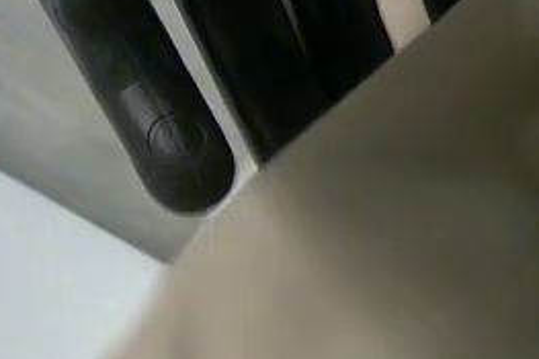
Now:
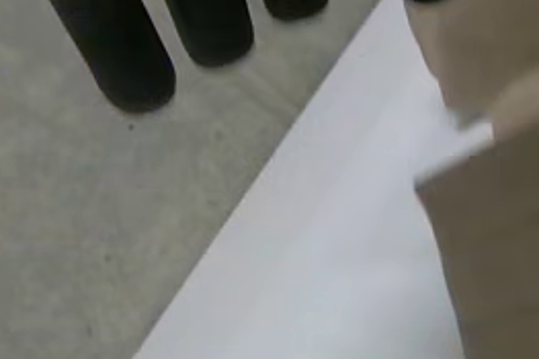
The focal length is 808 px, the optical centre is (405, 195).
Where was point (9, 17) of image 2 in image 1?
out of view
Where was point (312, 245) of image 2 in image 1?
out of view
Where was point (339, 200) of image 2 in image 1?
out of view
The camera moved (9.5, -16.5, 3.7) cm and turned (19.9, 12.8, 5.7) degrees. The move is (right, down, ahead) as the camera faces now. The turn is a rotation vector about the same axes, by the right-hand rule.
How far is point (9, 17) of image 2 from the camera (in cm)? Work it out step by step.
Match in image 1: out of view, so can't triangulate
Depth by eye ≈ 49.5 cm
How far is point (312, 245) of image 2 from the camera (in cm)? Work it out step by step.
Match in image 1: out of view, so can't triangulate
Depth by eye ≈ 37.7 cm
